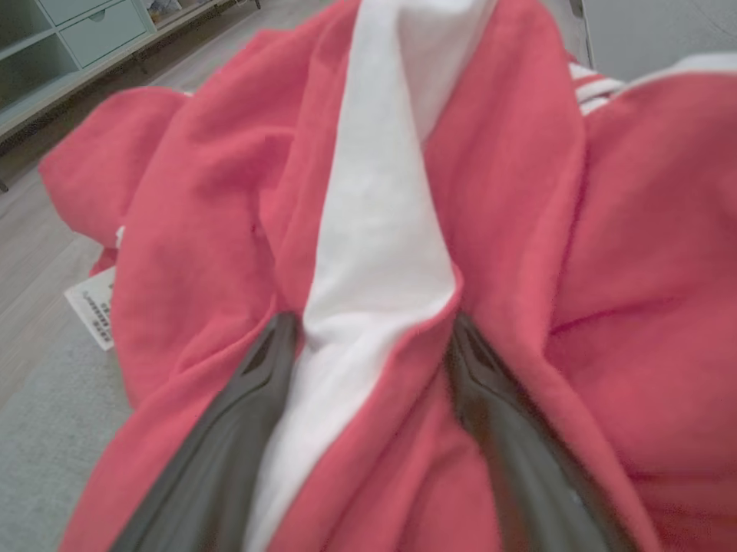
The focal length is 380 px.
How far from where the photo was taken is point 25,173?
127.1 centimetres

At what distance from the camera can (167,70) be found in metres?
1.720

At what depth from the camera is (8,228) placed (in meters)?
1.026

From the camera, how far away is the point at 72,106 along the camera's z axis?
1622mm

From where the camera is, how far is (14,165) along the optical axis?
1.336 meters

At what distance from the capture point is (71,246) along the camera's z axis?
35.20 inches
